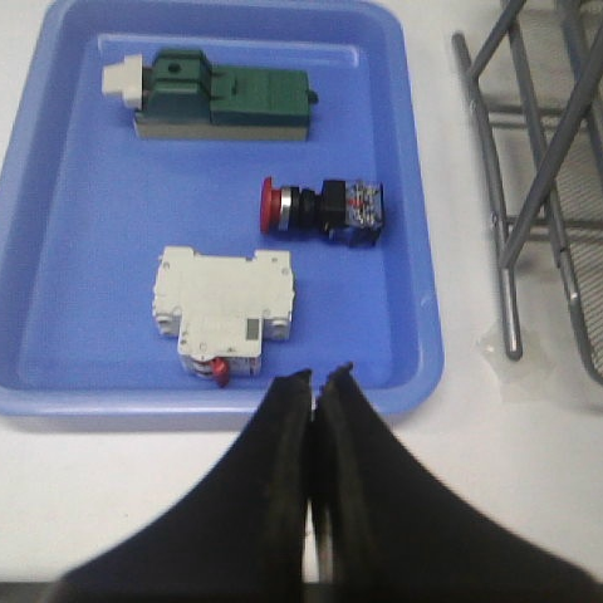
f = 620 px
the green block vs the button closer to fingers ... button
the blue tray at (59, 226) vs the white breaker nearest fingers ... white breaker
